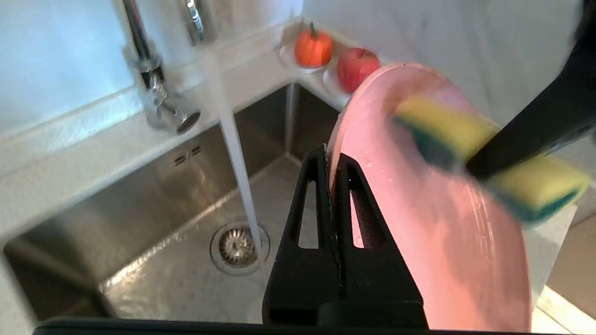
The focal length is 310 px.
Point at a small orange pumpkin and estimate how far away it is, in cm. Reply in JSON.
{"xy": [313, 50], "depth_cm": 58.5}
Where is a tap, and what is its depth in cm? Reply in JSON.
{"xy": [172, 115], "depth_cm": 40.4}
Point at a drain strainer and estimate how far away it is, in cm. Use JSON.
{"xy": [233, 249], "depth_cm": 62.9}
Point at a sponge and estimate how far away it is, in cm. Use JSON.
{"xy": [541, 185], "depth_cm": 13.3}
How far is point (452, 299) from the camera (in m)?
0.193
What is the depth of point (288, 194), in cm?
71.6
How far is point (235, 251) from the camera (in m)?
0.628
